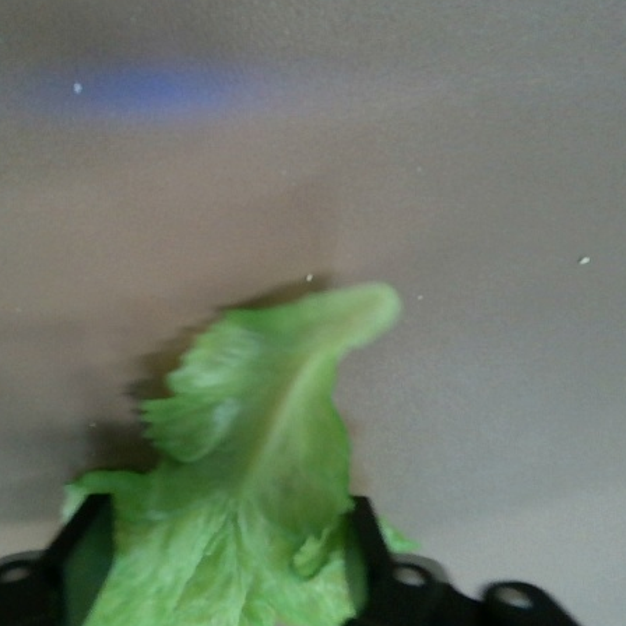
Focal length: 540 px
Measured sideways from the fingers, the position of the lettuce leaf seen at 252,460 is 0.7cm to the right.
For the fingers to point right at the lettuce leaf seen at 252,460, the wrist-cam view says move up.
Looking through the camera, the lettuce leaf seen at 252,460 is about 13.7cm away.
